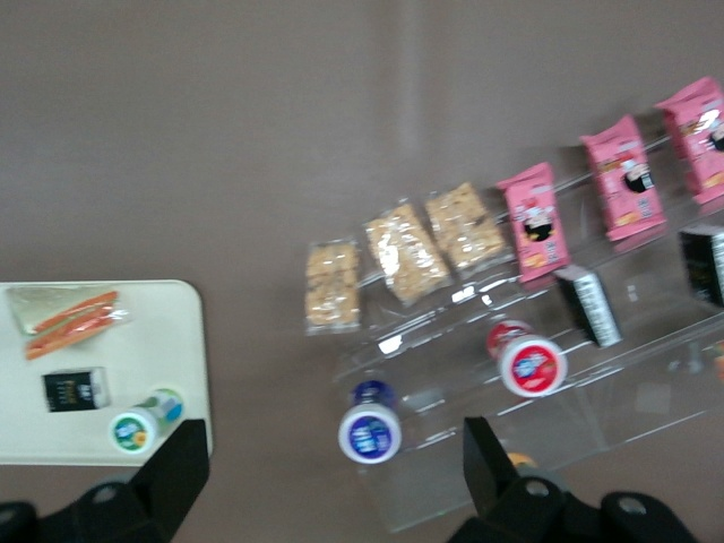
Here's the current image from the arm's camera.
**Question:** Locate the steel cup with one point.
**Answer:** not in the image

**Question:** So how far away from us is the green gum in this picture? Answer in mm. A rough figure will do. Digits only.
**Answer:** 521

